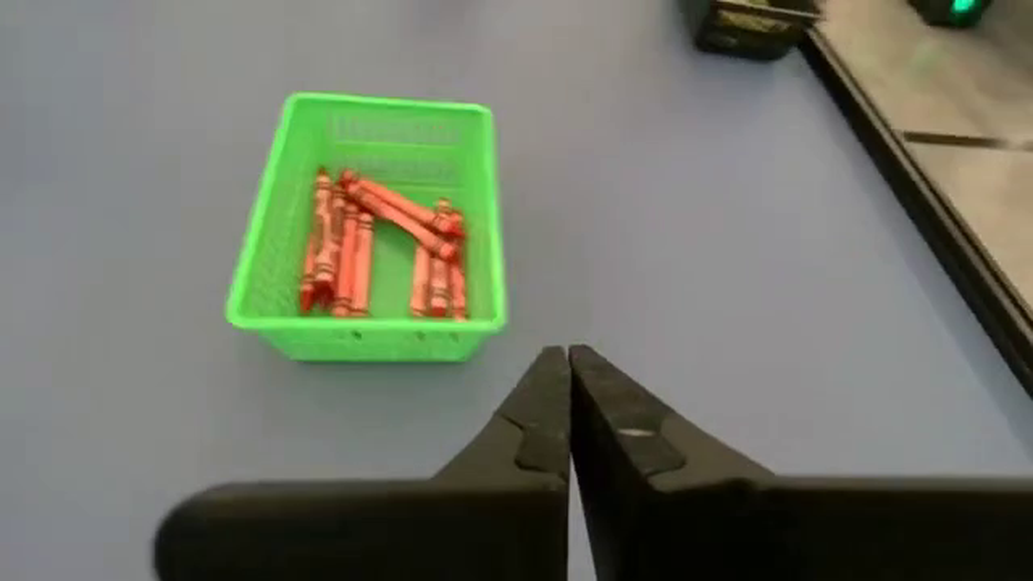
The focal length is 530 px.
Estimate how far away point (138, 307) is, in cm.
26.9
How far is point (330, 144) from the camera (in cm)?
31.2
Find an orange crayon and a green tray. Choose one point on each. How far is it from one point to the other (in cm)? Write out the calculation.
Orange crayon: pixel (363, 236), depth: about 30.3 cm
Green tray: pixel (417, 144), depth: about 31.2 cm
Offset in the image plane: about 6.3 cm
Depth offset = 31.2 - 30.3 = 0.9 cm
Straight-line distance = sqrt(offset in the image plane^2 + depth offset^2) = sqrt(6.3^2 + 0.9^2) = 6.4 cm
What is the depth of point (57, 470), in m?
0.220
